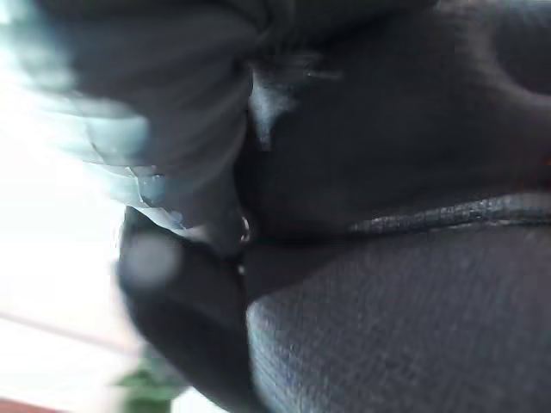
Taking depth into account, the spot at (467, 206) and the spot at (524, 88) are 3.1 centimetres apart.
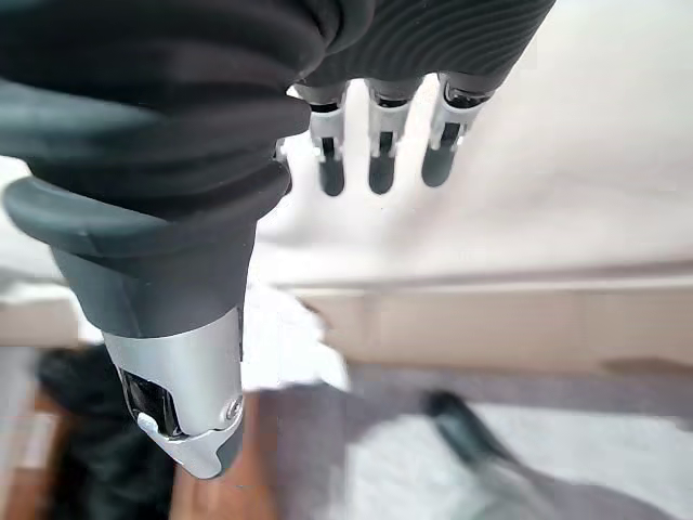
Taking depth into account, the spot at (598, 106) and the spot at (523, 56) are 6.4 centimetres apart.
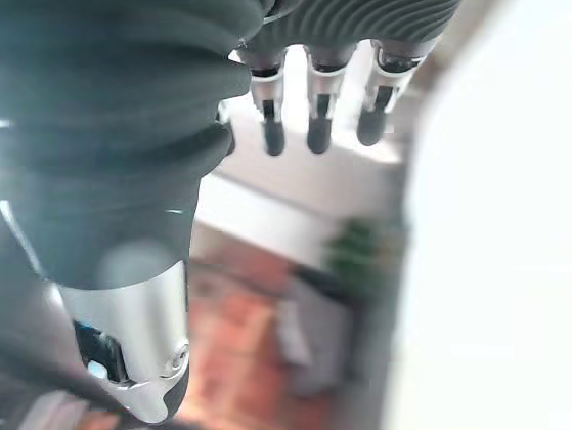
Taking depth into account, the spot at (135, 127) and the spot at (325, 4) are 5.5 centimetres apart.
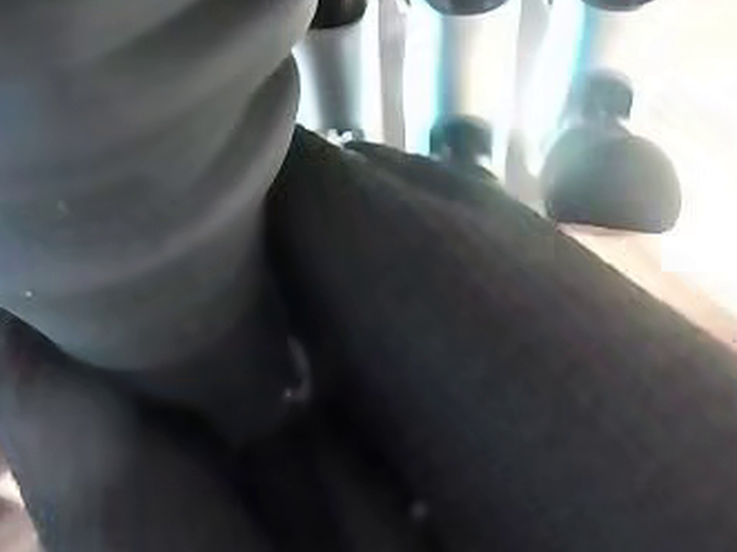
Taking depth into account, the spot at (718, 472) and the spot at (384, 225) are 3.8 centimetres apart.
